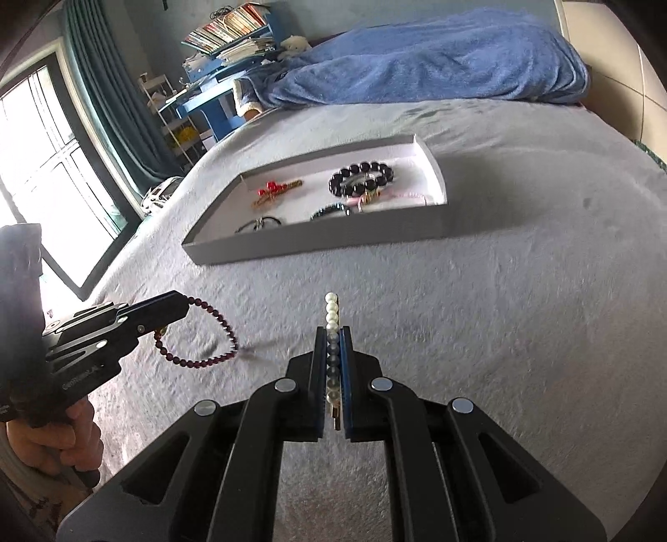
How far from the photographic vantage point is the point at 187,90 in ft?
3.49

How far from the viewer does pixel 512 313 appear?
146 mm

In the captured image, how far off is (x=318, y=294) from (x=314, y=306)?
0.49 inches

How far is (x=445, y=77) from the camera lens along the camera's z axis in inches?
23.07

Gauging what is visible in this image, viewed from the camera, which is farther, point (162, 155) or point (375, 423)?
point (162, 155)

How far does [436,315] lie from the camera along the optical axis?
0.546 feet

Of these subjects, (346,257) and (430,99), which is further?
(430,99)

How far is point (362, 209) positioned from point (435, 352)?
0.575ft

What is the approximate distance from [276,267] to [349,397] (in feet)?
0.62

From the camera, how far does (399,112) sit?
522 mm

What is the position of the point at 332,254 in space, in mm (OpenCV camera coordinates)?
(2, -18, 238)

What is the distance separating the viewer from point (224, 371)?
18.2 centimetres

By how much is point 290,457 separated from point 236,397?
6.3cm

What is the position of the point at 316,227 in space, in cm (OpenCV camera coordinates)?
(-1.2, -4.0, 22.2)

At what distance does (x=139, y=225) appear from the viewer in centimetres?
168.8

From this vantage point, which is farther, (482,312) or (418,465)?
(482,312)

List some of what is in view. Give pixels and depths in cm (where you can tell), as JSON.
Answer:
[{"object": "window", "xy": [46, 138]}, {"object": "tray", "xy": [317, 240], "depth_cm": 23.5}, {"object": "white pearl bracelet", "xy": [331, 311]}]

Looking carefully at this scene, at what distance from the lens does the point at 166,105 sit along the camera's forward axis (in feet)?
3.65
